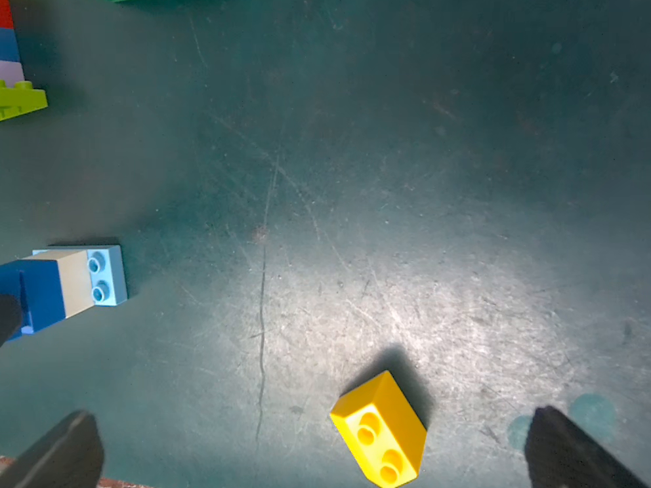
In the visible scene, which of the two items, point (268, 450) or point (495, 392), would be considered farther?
point (268, 450)

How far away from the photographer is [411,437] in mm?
203

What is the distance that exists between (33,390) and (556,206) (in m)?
0.343

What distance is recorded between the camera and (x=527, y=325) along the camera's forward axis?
0.632ft

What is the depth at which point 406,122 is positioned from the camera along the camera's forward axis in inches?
7.46

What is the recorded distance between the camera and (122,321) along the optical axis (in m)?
0.271

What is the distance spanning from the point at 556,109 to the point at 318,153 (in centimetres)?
9.9

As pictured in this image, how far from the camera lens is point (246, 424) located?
0.255 m

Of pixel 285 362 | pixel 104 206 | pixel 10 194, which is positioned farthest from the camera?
pixel 10 194

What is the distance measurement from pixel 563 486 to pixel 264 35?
0.189 meters

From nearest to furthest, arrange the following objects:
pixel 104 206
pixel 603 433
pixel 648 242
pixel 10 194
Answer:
1. pixel 648 242
2. pixel 603 433
3. pixel 104 206
4. pixel 10 194

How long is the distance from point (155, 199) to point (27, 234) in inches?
4.42

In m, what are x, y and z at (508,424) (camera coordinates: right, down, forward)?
(0.078, 0.071, 0.205)

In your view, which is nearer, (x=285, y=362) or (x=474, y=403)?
(x=474, y=403)

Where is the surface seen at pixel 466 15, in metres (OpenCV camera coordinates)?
(0.057, -0.086, 0.172)

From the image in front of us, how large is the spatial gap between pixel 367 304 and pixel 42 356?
23.5cm

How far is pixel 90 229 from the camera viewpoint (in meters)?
0.264

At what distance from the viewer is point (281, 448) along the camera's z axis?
250 millimetres

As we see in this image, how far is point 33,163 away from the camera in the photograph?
269 millimetres

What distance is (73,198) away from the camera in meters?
0.264

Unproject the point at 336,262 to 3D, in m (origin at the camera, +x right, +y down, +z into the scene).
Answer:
(0.005, 0.007, 0.215)

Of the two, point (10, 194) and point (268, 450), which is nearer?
point (268, 450)

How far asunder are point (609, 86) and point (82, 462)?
0.195 meters
